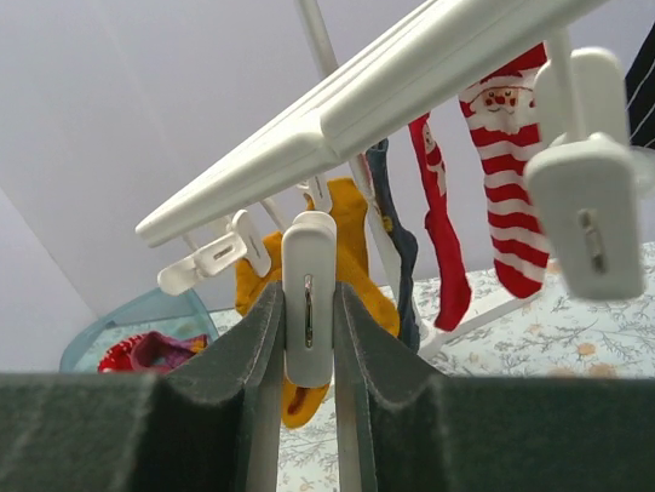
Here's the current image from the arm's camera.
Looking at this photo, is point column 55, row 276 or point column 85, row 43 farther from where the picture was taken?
Point column 55, row 276.
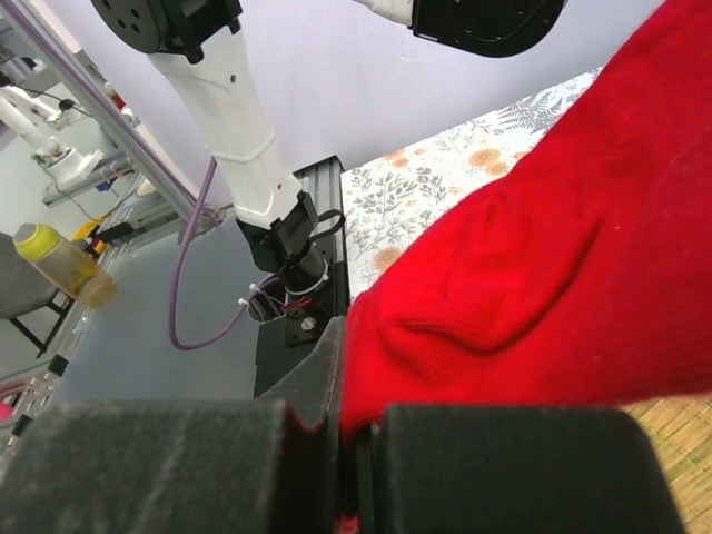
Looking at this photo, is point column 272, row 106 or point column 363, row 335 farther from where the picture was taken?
Point column 272, row 106.
